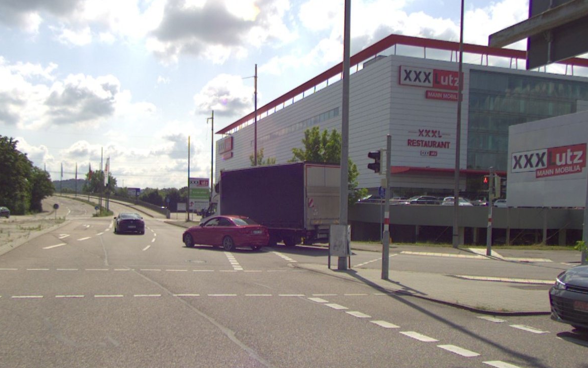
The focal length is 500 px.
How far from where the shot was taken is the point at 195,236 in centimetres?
2153

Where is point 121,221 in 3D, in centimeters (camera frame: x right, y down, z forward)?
(-1097, 226, 3064)

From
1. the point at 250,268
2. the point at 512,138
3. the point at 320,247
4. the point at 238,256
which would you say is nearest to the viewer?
the point at 250,268

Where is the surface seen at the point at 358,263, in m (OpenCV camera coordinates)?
(2.02, 2.47, 16.53)

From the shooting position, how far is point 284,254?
1887 cm

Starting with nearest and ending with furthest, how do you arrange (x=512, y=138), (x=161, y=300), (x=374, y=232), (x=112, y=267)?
1. (x=161, y=300)
2. (x=112, y=267)
3. (x=512, y=138)
4. (x=374, y=232)

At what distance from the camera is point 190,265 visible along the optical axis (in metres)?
14.1

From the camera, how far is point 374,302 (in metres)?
9.36

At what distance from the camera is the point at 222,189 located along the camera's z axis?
26164mm

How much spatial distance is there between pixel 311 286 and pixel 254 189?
13.5 m

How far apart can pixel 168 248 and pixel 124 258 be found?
548 centimetres

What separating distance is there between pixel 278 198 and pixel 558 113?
1427 centimetres

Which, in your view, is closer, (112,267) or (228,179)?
(112,267)

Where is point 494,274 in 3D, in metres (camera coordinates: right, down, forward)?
(5.25, 2.35, 14.19)

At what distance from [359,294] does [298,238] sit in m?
14.6

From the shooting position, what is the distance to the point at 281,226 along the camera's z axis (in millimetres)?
22789

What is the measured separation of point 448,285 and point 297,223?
10938mm

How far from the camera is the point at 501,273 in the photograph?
47.3 ft

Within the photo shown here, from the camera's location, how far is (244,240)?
775 inches

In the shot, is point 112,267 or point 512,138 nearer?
point 112,267

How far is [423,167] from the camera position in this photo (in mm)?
82778

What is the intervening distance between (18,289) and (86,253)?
795cm

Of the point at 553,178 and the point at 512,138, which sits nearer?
the point at 553,178
